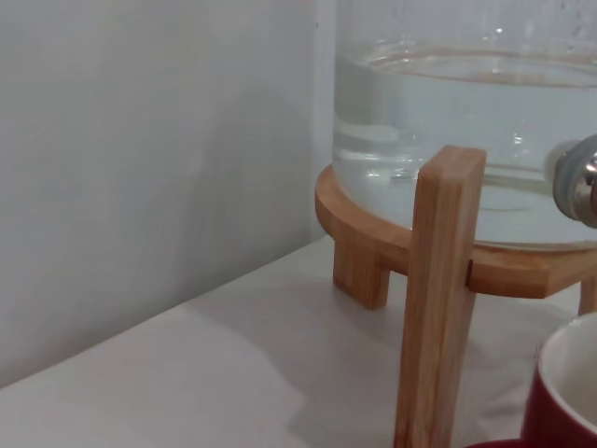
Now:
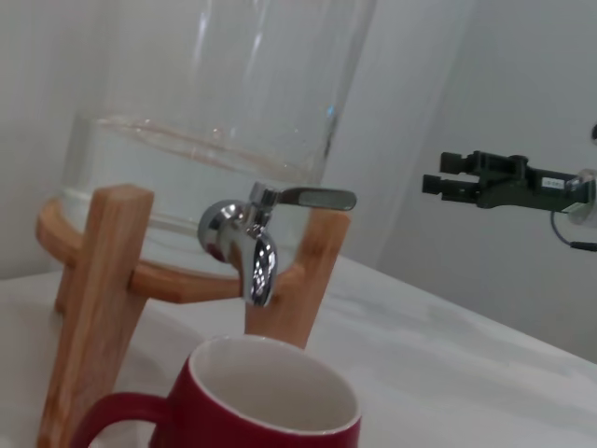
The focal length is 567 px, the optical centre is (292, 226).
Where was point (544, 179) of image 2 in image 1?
out of view
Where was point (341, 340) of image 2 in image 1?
out of view
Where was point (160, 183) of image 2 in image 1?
[484, 132]
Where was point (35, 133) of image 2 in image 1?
[272, 93]
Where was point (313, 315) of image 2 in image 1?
out of view
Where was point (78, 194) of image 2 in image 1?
[367, 169]
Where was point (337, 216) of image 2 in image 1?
out of view
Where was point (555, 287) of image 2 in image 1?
out of view
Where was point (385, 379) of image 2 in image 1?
out of view
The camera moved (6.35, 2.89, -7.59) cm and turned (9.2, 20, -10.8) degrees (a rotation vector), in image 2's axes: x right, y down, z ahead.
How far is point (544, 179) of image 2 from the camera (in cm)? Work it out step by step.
In image 1: out of view, so can't triangulate
Estimated depth ≈ 54.4 cm
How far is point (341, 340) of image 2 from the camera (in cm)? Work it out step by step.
In image 1: out of view, so can't triangulate
Estimated depth ≈ 53.9 cm
